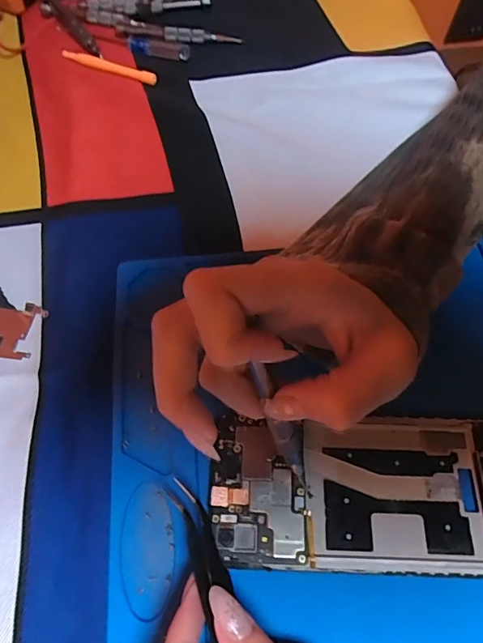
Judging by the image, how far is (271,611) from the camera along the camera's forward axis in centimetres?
20.1

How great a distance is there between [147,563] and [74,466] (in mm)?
60

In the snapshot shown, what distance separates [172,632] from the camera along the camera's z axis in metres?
0.170

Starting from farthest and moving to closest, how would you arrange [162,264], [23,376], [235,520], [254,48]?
[254,48] > [162,264] > [23,376] > [235,520]

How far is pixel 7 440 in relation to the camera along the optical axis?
0.235 meters

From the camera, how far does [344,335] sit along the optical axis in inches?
6.68

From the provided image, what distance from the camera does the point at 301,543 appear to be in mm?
209

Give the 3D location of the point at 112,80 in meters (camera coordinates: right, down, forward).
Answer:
(-0.101, -0.188, 0.359)

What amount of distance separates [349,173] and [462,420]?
0.184 metres

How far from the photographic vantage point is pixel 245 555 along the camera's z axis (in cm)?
20.8

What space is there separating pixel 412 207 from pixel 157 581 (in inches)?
8.56

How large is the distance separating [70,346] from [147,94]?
8.28 inches

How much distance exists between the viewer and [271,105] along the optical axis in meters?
0.345

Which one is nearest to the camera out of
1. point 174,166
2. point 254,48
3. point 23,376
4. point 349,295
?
point 349,295

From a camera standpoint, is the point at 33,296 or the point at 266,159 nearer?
the point at 33,296

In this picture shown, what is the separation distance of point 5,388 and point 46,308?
0.052m

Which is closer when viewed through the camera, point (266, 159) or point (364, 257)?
point (364, 257)

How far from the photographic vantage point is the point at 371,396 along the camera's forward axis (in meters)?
0.159

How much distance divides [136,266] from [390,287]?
15.2 cm

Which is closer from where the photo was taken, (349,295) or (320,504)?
(349,295)

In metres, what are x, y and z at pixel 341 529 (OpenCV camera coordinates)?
(0.046, 0.096, 0.213)

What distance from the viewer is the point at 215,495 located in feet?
0.715

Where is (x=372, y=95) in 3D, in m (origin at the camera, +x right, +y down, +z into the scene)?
(0.099, -0.170, 0.348)
